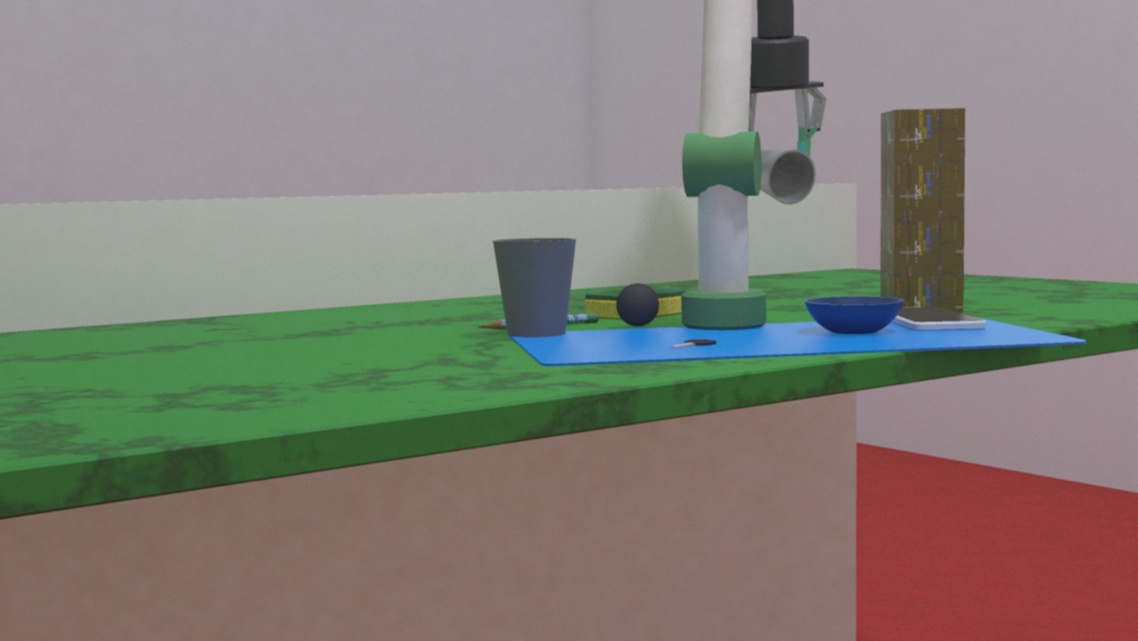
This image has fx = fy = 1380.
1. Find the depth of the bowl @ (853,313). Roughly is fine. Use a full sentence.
The distance from the camera to the bowl @ (853,313) is 1.2 meters.
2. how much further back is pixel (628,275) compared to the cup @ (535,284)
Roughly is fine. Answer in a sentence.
The depth of pixel (628,275) minus the depth of the cup @ (535,284) comes out to 0.7 meters.
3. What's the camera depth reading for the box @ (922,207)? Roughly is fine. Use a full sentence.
The range from the camera to the box @ (922,207) is 1.4 meters.
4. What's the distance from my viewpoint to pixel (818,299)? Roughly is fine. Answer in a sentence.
The distance between the camera and pixel (818,299) comes out to 1.3 meters.
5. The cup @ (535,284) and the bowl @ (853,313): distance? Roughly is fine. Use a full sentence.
In the real scene, the cup @ (535,284) and the bowl @ (853,313) are separated by 0.3 meters, point to point.
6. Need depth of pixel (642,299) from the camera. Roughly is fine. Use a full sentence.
From where the picture was taken, pixel (642,299) is about 1.3 meters away.
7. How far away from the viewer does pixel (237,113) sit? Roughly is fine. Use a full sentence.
From where the picture was taken, pixel (237,113) is about 4.3 meters away.
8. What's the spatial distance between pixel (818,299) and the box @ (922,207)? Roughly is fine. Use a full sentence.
Measured point to point, pixel (818,299) and the box @ (922,207) are 0.2 meters apart.
